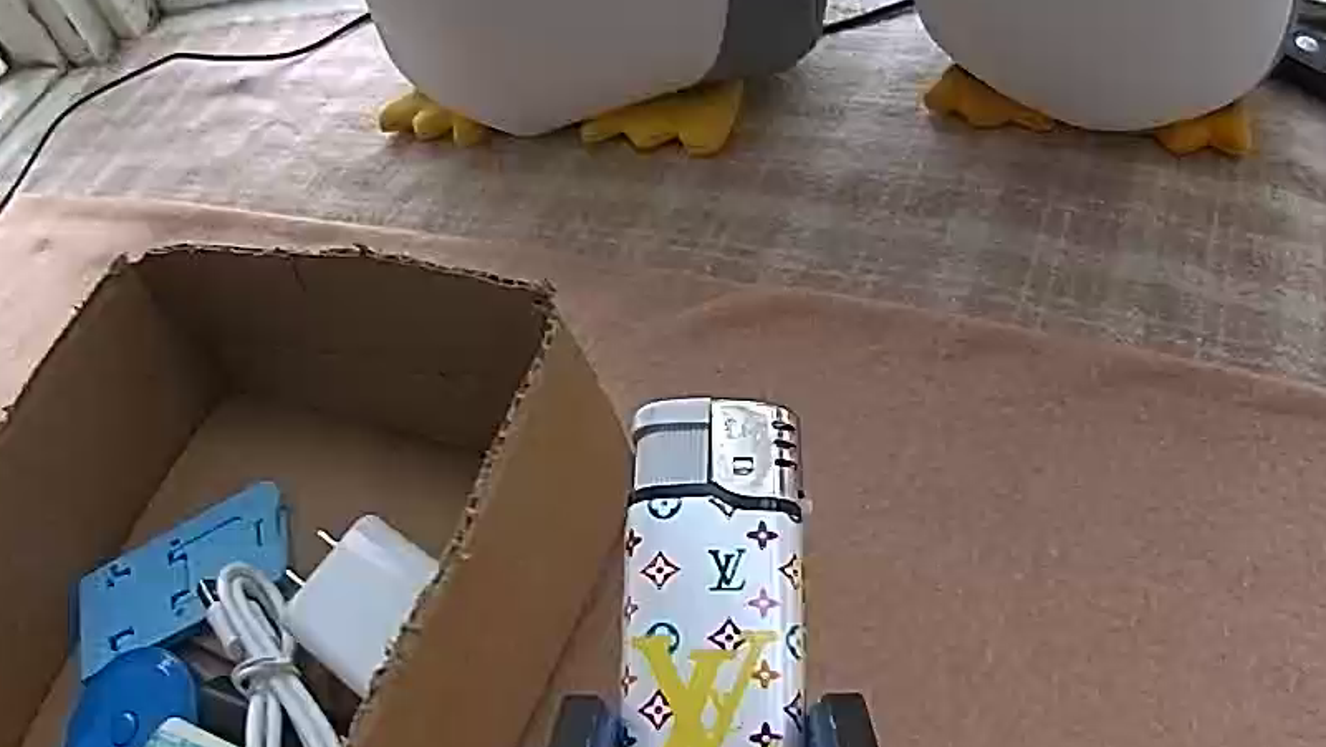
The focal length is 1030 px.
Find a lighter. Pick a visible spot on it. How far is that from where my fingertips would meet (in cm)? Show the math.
Where the fingertips would meet: at (719, 743), depth ~ 12.9 cm
Lighter: at (717, 721), depth ~ 11.1 cm
Forward = object depth - fingertip depth = 11.1 - 12.9 = -1.8 cm
Right of the fingertips ~ 0.0 cm
Down from the fingertips ~ -0.8 cm
Total distance = sqrt(forward**2 + right**2 + down**2) = sqrt((-1.8)**2 + 0.0**2 + (-0.8)**2) = 2.0 cm
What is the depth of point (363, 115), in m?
0.400
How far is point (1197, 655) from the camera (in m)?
0.195
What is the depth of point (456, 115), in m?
0.362
